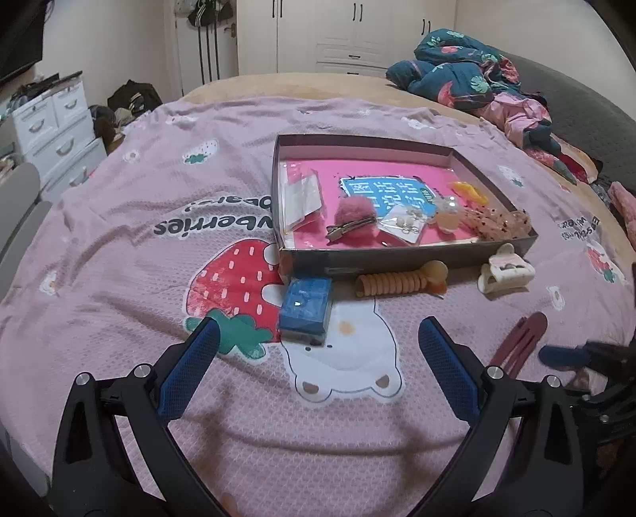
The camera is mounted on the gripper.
1. As seen in the photo, which lies farther from the camera: the pink bedspread @ 119,246 or pixel 201,59?
Pixel 201,59.
2. how far away is the pink pom-pom clip @ 354,216 from the camera in this shot
Report lengths in cm. Round it. Write numbers in words.
Twenty-one centimetres.
3. Quick check: how far is the pink bedspread @ 119,246 from the pink pom-pom clip @ 354,216, in cm? Round it. Write numbers in words.
Twenty-five centimetres.
4. What distance separates pixel 174,300 from the camera, in cm? Round it. Write numbers in words.
Seventeen centimetres.
5. Could you estimate how far pixel 489,274 is from the camera, in cm? Round it. Write numbers in words.
Nineteen centimetres.
6. Please determine whether pixel 235,81 is closer to the camera than pixel 140,248. (yes/no)
No.
7. Pixel 330,432 and pixel 188,302: which one is nearer to the camera?
Pixel 330,432.
